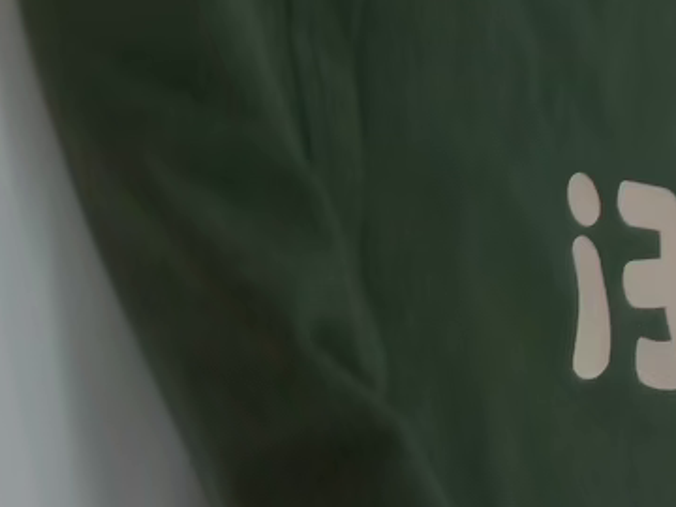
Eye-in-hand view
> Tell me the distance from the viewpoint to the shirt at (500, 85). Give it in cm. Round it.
27 cm
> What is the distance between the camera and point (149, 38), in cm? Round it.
18 cm
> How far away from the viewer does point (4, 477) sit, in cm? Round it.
17 cm
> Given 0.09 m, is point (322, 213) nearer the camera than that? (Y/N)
N
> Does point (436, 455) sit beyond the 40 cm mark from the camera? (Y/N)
N
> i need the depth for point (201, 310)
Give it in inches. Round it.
7 in
